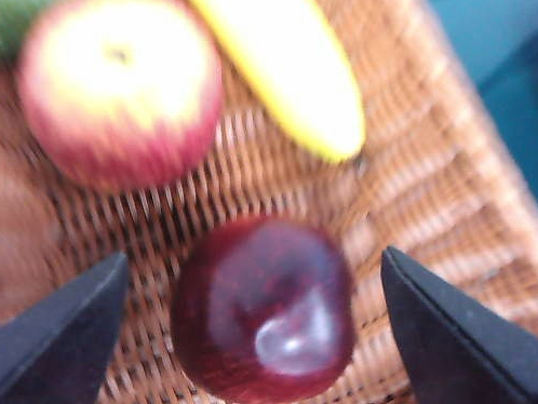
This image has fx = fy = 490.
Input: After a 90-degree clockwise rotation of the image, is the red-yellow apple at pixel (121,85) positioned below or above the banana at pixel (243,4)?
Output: above
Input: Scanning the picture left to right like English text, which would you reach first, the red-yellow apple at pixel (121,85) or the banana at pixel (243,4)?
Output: the red-yellow apple
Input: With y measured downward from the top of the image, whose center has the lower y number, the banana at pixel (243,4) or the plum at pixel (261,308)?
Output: the banana
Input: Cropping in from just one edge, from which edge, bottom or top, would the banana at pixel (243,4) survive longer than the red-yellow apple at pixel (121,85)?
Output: bottom
